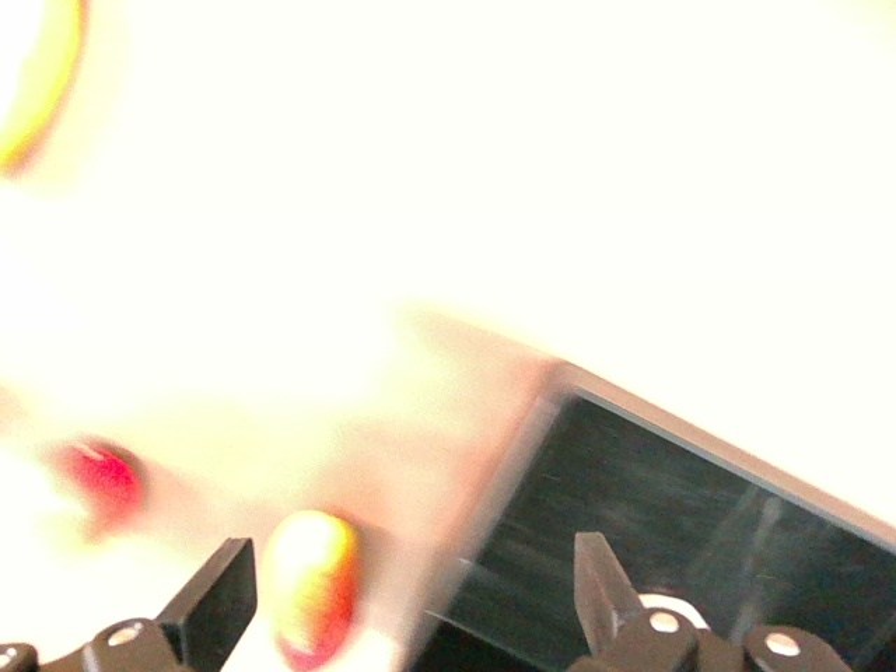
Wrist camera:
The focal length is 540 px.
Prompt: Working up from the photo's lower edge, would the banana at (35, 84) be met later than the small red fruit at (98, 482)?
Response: yes

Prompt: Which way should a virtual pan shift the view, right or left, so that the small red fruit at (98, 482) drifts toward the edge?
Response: right

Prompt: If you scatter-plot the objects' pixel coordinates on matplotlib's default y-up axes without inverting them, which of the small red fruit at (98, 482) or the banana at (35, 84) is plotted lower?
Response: the banana

